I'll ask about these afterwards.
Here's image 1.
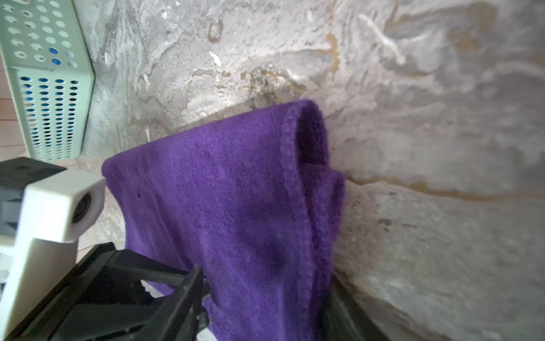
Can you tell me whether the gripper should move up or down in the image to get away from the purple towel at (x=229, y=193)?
down

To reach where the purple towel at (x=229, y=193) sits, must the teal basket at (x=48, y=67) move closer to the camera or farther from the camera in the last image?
closer

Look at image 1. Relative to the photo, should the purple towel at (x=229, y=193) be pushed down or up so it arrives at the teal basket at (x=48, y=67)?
up

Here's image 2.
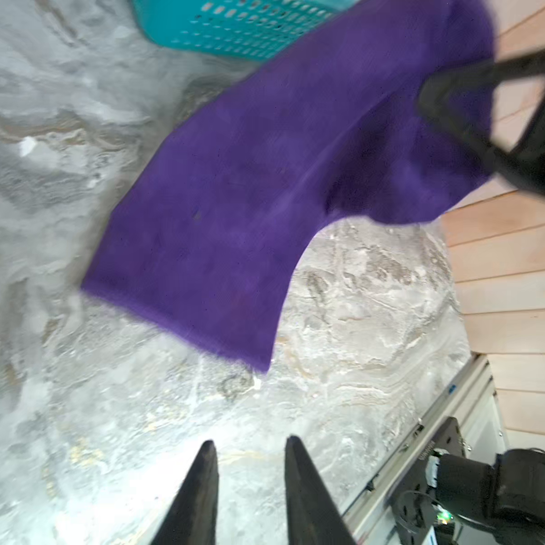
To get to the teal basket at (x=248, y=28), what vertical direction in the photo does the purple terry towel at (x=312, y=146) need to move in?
up

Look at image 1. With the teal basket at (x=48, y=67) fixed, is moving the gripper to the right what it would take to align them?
no

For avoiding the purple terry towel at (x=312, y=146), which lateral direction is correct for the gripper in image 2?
left

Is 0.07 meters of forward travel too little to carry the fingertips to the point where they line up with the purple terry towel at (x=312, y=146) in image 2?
yes

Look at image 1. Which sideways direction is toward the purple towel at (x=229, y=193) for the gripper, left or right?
left

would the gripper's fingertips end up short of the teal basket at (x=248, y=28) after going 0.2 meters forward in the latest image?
yes

